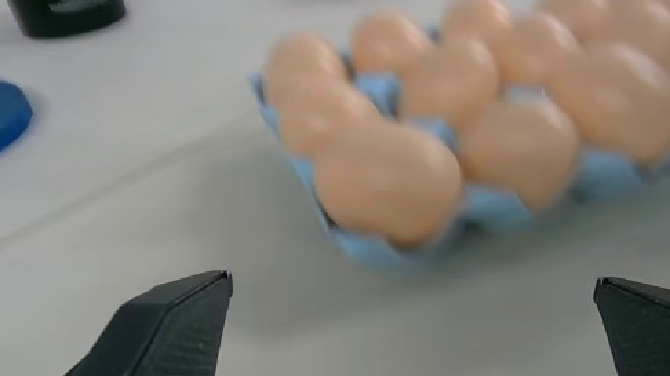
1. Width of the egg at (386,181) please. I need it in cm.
It measures about 4.9 cm.
